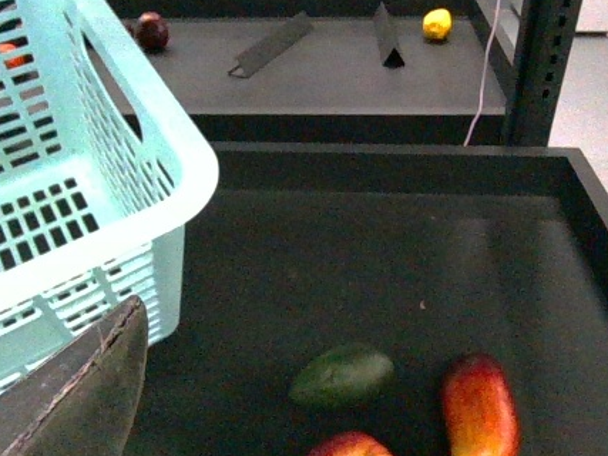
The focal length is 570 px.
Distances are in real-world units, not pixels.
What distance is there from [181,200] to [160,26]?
1.182m

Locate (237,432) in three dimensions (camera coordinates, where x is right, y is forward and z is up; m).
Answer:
(-0.060, 0.528, -0.185)

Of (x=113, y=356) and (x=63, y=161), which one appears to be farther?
(x=63, y=161)

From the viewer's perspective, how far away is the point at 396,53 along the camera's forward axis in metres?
1.193

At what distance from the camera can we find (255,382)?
0.570m

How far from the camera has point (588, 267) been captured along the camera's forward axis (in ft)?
2.221

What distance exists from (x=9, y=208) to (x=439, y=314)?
0.441 m

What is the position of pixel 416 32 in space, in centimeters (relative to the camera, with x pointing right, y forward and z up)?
(27.6, 135.3, 48.1)

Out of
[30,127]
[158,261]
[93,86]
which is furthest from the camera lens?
[30,127]

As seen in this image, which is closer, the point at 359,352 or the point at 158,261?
the point at 158,261

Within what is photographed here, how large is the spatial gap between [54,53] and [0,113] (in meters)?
0.066

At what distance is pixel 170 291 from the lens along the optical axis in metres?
0.347

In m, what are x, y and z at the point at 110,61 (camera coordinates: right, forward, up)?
(-0.114, 0.333, 0.098)

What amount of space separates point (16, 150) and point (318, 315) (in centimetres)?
34.2

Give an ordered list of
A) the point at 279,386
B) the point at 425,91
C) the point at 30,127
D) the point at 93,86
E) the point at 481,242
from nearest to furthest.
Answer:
1. the point at 93,86
2. the point at 30,127
3. the point at 279,386
4. the point at 481,242
5. the point at 425,91

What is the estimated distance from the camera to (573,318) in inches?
24.40

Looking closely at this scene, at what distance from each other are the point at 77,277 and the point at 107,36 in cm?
16.7

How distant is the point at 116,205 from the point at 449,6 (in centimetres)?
119.9

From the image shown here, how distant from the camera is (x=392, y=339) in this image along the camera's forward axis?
1.982 ft

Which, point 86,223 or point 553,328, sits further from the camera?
point 553,328

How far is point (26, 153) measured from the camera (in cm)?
49.2

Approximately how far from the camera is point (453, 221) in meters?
0.765

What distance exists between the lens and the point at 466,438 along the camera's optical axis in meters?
0.466
